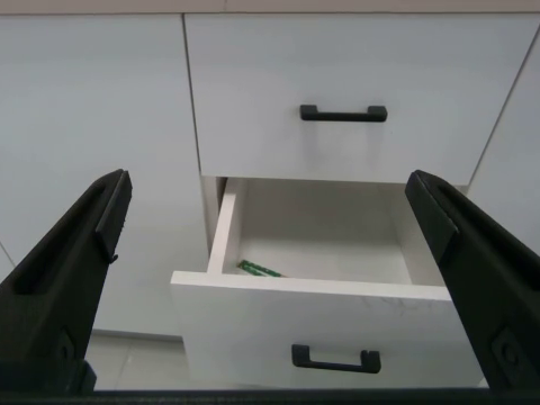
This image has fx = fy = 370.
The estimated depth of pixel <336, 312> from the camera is 0.403 m.
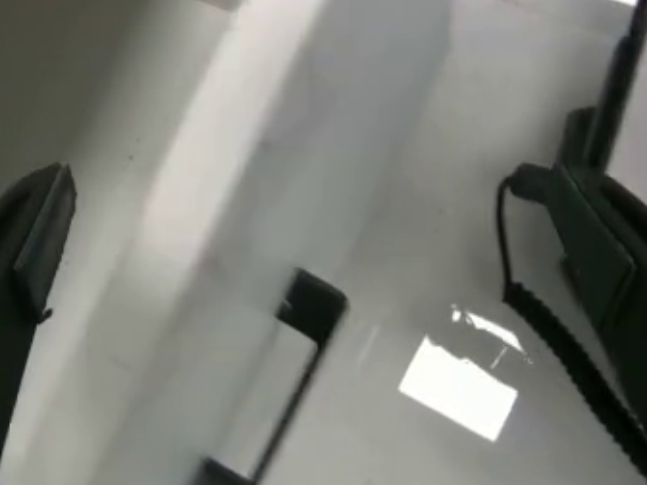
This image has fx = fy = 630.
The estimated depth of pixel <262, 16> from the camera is 0.162 m.
